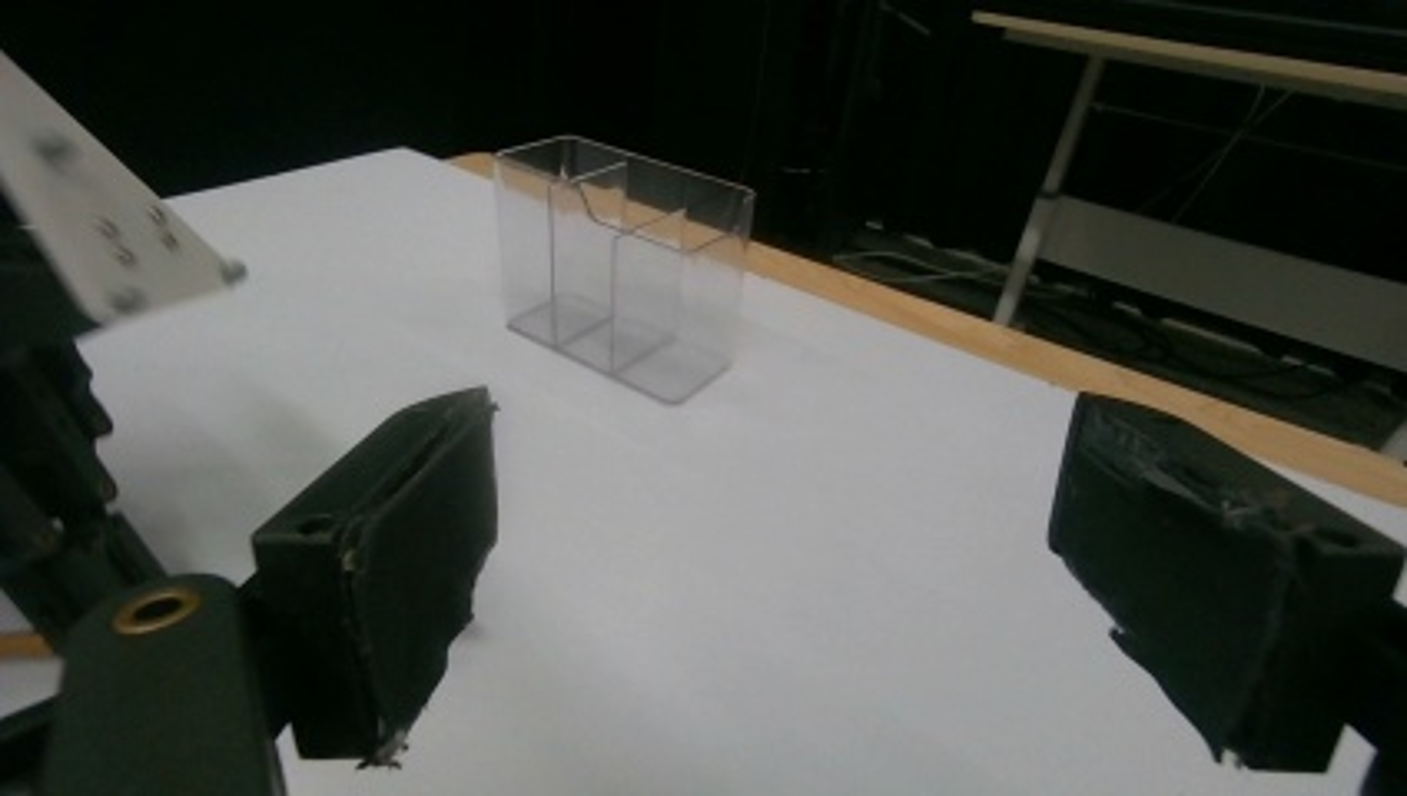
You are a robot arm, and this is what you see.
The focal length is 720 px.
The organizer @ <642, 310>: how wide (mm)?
134
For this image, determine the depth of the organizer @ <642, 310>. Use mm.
354
